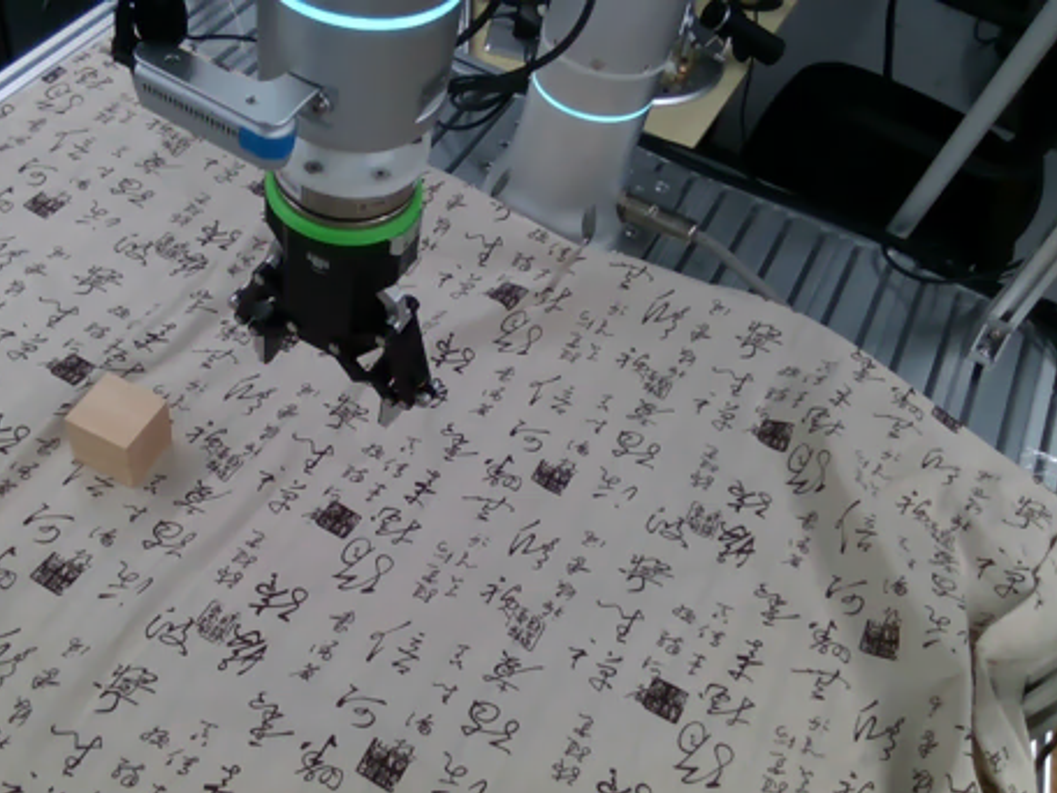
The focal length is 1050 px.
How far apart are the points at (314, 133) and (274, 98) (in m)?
0.027
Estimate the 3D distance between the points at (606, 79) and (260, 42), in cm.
55.8
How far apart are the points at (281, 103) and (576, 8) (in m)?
0.535
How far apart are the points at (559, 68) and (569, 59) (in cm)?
1.6
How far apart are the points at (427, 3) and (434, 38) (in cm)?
2.6
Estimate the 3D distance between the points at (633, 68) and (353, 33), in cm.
58.1
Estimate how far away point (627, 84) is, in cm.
98.9
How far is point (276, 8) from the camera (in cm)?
47.6
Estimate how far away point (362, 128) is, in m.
0.509
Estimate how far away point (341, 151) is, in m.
0.522
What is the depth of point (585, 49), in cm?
96.8
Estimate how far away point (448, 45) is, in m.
0.501
